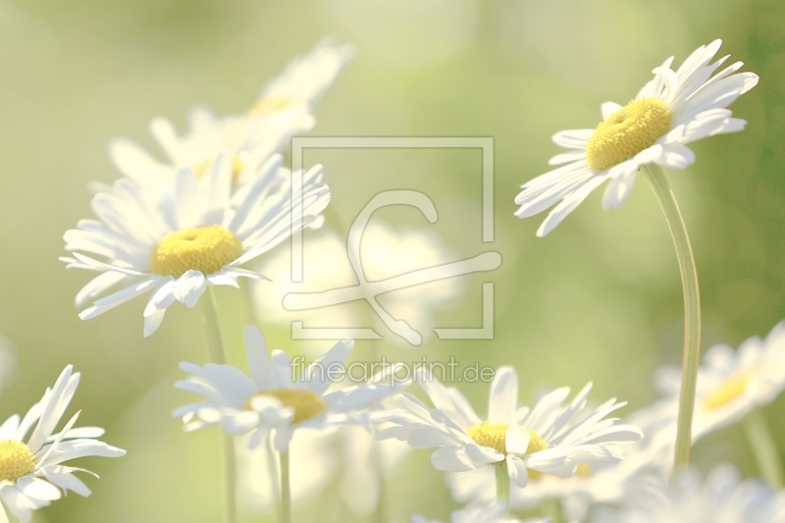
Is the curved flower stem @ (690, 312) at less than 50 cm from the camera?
yes
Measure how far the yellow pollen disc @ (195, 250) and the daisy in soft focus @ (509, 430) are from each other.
7.4 cm
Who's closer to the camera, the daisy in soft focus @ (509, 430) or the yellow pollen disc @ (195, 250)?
the daisy in soft focus
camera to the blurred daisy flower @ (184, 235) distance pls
28.2 cm
